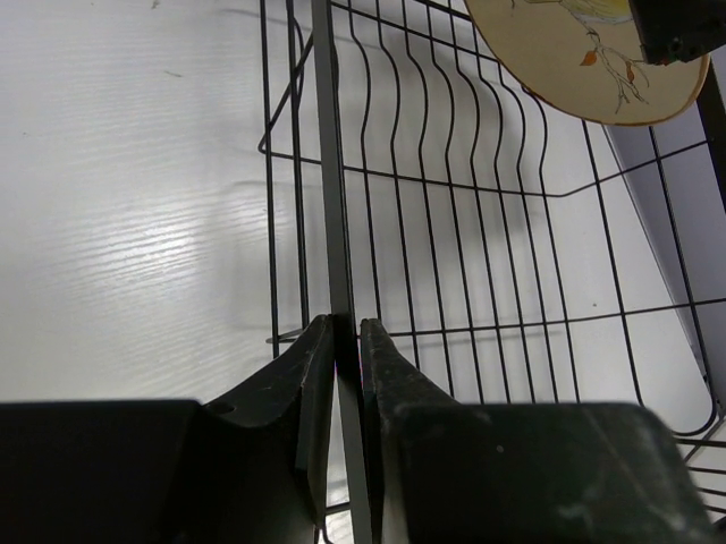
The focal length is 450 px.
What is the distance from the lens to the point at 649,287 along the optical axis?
19.85 inches

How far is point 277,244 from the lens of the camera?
297mm

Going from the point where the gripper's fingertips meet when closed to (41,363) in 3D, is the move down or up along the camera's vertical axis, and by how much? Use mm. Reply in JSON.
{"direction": "down", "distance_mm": 27}

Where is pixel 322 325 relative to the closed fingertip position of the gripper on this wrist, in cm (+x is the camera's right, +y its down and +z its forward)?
(-0.7, -0.2, -1.5)

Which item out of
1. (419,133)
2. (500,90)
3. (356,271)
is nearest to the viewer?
(356,271)

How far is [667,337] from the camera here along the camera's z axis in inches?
19.62

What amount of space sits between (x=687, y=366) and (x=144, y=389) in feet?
1.833

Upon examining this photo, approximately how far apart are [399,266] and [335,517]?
177mm

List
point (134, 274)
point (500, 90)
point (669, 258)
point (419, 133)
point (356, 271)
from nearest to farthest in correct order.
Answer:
point (134, 274) → point (356, 271) → point (419, 133) → point (500, 90) → point (669, 258)

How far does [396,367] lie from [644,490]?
7.0cm

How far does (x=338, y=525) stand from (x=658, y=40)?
31.0cm

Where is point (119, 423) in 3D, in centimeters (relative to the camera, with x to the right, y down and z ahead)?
(-1.9, 1.1, 3.3)

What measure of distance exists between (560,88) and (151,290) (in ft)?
0.937

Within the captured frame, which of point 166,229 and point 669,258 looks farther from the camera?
point 669,258

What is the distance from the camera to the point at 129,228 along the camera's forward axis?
25.6 cm

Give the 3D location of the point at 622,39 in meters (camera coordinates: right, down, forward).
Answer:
(0.161, -0.151, 0.276)

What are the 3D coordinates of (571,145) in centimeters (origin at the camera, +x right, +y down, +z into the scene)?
(22.9, -14.8, 49.2)

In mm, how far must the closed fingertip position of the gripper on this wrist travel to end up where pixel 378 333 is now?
25

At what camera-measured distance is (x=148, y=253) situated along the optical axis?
0.257m

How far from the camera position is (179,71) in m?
0.293

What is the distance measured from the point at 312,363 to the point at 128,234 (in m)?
0.202

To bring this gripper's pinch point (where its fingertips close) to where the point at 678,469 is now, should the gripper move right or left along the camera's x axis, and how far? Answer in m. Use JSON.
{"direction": "right", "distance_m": 0.028}

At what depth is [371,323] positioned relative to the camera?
13.6 cm

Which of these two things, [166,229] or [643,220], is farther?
[643,220]

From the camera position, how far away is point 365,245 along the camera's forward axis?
330 millimetres

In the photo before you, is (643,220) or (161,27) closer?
(161,27)

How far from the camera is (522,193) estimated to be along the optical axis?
16.69 inches
